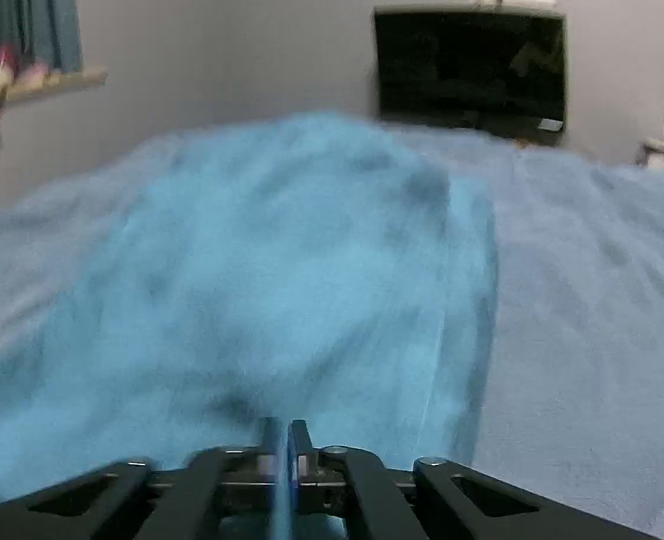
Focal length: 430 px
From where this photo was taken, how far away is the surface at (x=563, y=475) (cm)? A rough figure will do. Somewhere near 19 cm.
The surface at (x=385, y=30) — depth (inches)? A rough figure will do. It's 72 in away.
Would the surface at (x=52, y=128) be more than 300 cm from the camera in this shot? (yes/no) no
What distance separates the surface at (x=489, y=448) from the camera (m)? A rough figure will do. Approximately 0.20 m.
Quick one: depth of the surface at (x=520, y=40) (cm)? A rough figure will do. It's 155 cm away.
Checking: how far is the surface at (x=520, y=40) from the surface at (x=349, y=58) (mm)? Roughly 853 mm in a straight line.
